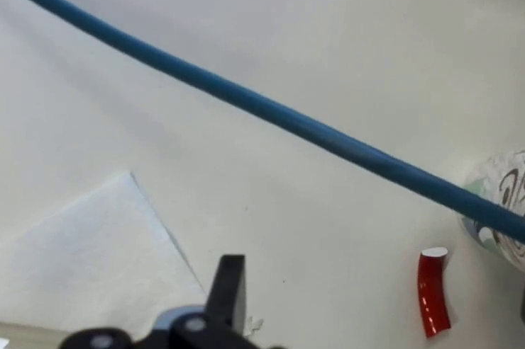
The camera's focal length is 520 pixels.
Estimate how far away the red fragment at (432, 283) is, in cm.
32.1
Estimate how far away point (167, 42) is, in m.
0.289
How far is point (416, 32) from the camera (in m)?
0.305
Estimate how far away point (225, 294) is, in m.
0.131
